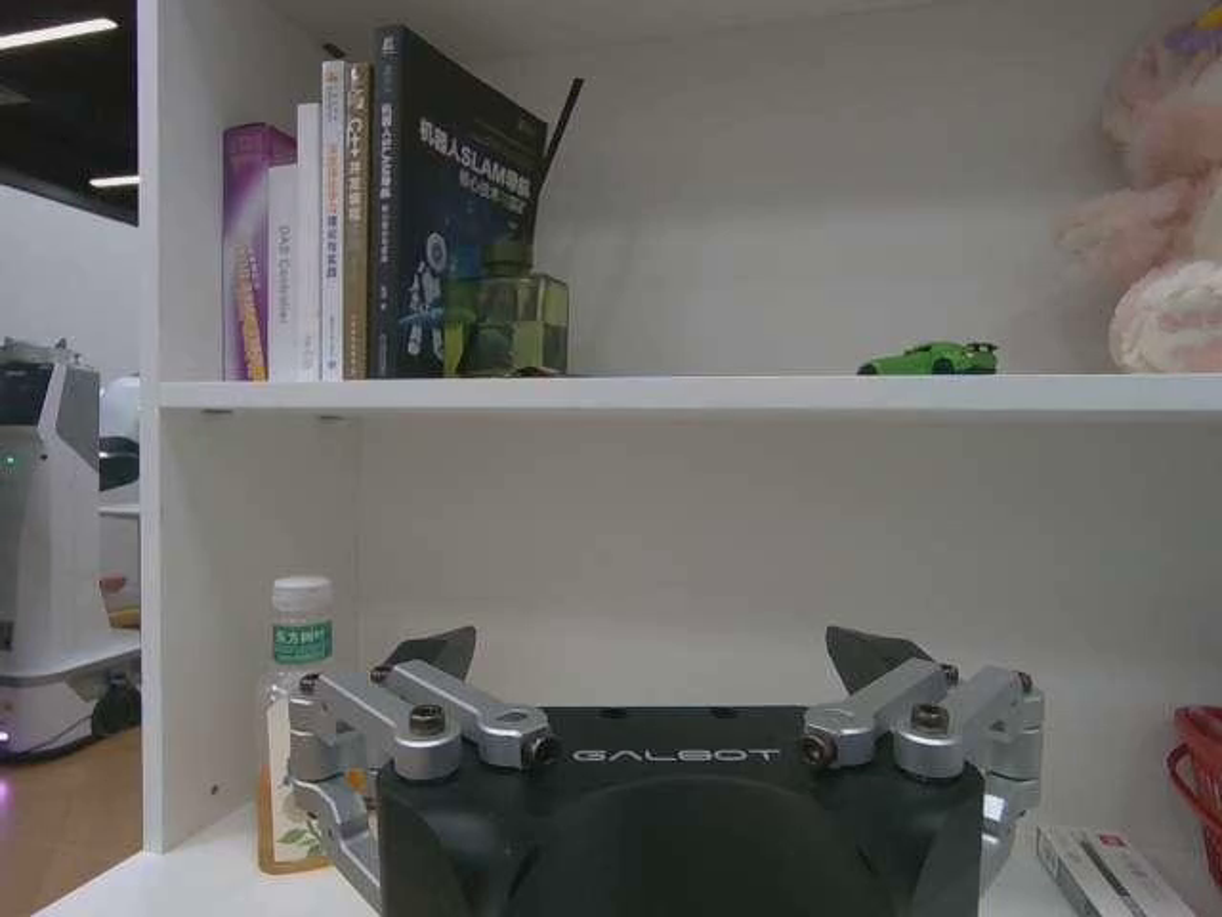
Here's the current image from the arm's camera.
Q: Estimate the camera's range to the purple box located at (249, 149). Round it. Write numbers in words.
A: Fifty-seven centimetres
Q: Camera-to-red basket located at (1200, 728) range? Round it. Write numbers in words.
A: Fifty-five centimetres
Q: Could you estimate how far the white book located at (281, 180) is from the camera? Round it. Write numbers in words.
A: Fifty-seven centimetres
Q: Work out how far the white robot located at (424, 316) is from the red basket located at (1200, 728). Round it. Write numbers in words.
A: Sixty-five centimetres
